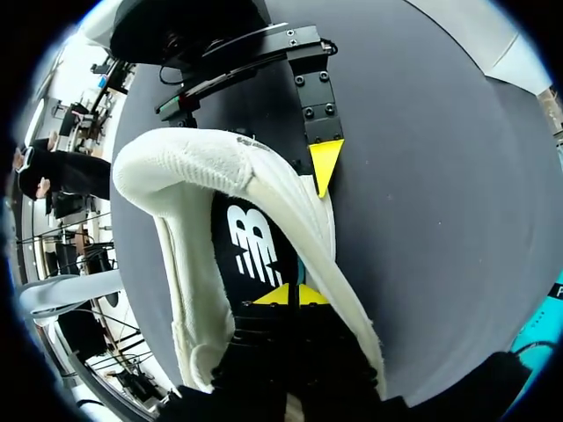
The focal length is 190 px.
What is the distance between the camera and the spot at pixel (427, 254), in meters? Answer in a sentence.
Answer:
Seen from the camera, the spot at pixel (427, 254) lies at a depth of 0.119 m.
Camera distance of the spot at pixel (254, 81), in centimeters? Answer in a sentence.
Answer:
The distance between the lens and the spot at pixel (254, 81) is 15.3 cm.
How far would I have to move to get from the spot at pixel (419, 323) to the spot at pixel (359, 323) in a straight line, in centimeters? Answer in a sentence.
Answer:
The actual distance between the spot at pixel (419, 323) and the spot at pixel (359, 323) is close to 11.3 cm.
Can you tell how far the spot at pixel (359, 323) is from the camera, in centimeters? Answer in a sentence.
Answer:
The spot at pixel (359, 323) sits 6.6 cm from the camera.
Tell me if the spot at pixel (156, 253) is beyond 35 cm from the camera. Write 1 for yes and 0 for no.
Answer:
0
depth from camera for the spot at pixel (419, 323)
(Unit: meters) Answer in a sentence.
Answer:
The range from the camera to the spot at pixel (419, 323) is 0.118 m.
